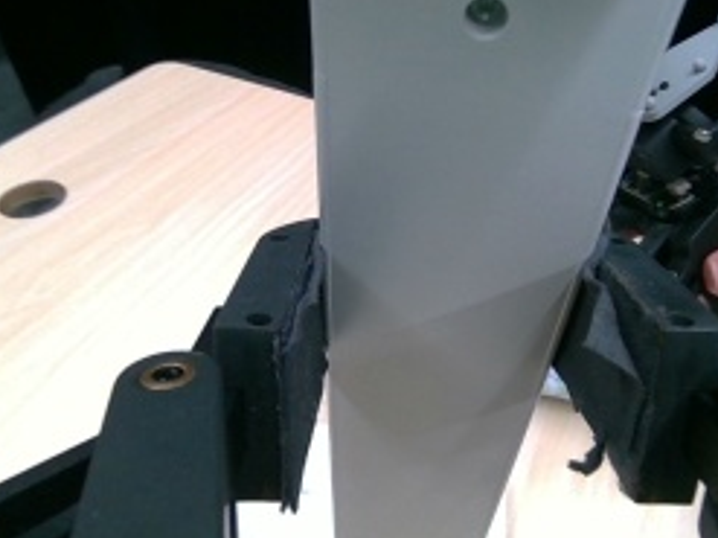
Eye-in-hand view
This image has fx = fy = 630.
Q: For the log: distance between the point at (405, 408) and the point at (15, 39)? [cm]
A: 139.2
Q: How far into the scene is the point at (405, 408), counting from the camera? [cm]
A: 11.9
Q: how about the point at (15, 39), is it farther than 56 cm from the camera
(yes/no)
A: yes
